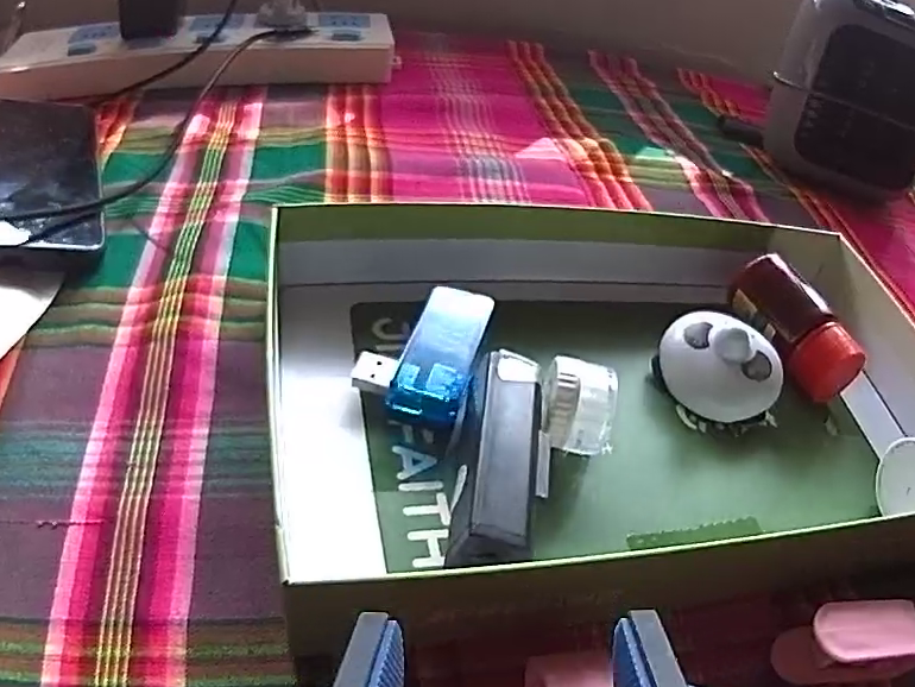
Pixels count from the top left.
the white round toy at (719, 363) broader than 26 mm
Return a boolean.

true

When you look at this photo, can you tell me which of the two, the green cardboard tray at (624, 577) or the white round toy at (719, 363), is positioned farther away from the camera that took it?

the white round toy

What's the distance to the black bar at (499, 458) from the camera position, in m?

approximately 0.183 m

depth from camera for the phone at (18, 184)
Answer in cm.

approximately 24.4 cm

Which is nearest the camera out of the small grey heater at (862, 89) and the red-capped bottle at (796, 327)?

the red-capped bottle

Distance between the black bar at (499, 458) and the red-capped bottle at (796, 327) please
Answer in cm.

approximately 13.9 cm

